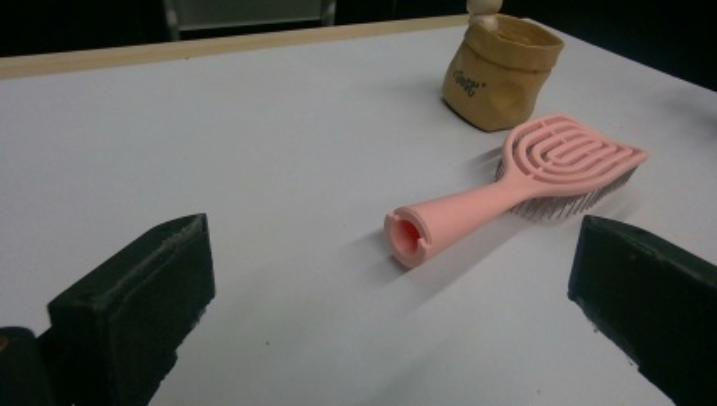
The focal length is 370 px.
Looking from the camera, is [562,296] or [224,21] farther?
[224,21]

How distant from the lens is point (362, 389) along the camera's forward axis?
0.153 metres

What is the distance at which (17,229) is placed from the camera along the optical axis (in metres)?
0.183

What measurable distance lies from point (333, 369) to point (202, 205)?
121 millimetres

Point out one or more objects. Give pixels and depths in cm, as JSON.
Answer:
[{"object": "brush handle", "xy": [448, 222], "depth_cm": 18.5}]

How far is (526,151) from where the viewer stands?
25.9 centimetres

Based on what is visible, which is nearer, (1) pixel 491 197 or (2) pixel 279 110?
(1) pixel 491 197

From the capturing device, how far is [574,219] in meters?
0.255

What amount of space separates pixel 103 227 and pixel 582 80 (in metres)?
0.524

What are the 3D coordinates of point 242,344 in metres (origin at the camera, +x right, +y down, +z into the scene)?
(-0.050, 0.061, 0.159)

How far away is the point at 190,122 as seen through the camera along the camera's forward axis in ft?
0.889

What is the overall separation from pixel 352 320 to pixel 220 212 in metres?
0.099

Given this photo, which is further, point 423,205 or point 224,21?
point 224,21

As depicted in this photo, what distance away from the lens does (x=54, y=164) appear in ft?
0.718

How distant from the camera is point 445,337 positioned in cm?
17.6

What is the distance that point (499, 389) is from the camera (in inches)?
6.35

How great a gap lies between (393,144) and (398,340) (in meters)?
0.163

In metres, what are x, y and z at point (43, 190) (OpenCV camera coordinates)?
(-0.177, -0.007, 0.204)
